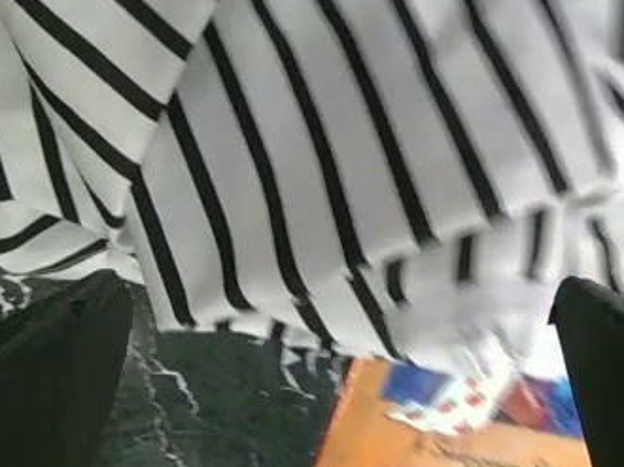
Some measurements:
Is a striped garment in the frame? Write 1 for yes and 0 for no.
1

